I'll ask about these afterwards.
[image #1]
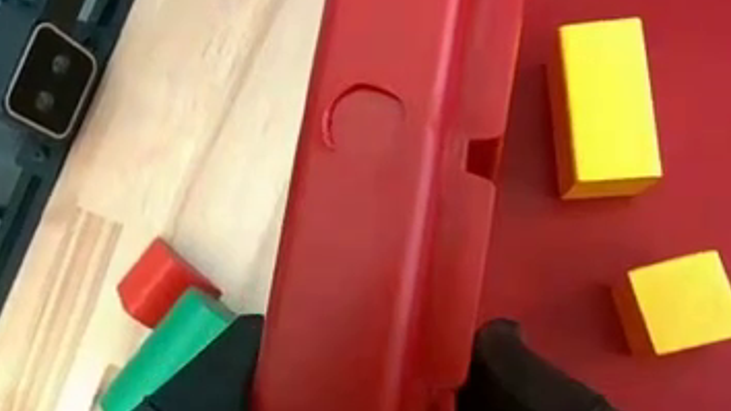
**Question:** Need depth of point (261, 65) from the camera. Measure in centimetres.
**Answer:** 31.6 cm.

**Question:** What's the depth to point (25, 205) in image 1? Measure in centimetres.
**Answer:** 31.5 cm.

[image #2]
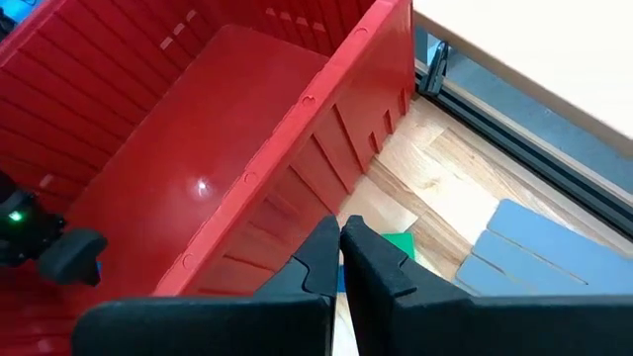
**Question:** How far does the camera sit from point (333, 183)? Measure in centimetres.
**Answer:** 33.3 cm.

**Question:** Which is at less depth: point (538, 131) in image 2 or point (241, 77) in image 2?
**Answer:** Point (538, 131) in image 2.

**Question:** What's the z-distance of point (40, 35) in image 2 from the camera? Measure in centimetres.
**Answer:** 40.4 cm.

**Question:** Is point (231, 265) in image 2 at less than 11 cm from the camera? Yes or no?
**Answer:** No.

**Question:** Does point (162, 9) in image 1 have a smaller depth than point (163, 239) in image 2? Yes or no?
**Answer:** Yes.

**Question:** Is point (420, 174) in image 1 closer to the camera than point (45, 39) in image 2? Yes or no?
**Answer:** Yes.

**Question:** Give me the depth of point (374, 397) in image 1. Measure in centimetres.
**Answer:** 7.6 cm.

